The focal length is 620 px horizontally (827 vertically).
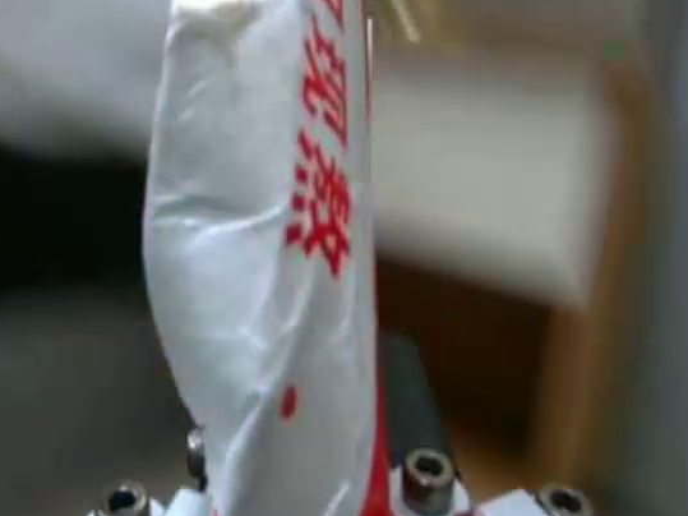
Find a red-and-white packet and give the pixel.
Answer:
(282, 298)

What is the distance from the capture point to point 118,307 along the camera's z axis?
725mm

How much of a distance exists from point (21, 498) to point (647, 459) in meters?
0.735

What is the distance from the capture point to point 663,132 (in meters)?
0.791

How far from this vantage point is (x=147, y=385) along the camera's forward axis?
2.406 feet

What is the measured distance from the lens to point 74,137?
624 millimetres

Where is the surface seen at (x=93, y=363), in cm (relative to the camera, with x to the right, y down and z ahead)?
(-29.8, 9.3, 70.6)

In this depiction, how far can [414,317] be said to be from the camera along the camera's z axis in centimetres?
94.2

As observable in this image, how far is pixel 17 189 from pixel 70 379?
7.26 inches

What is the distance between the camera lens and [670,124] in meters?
0.786

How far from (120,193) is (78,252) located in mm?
72

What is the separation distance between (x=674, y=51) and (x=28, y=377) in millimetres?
778

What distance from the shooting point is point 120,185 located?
0.689 m

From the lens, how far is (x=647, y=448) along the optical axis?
818 mm

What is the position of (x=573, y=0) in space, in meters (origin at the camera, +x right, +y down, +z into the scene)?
(0.277, -0.234, 0.826)
